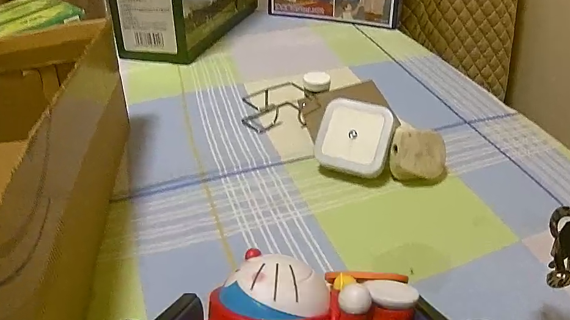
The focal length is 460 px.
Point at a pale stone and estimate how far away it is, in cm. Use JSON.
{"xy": [417, 156], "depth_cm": 39.4}
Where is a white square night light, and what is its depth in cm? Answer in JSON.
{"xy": [353, 136], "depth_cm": 40.3}
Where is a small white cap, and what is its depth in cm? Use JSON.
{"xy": [316, 82], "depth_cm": 49.8}
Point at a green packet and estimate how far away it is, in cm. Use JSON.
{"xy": [4, 21], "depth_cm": 52.2}
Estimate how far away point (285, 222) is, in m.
0.370
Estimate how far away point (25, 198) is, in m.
0.211
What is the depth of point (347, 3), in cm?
71.5
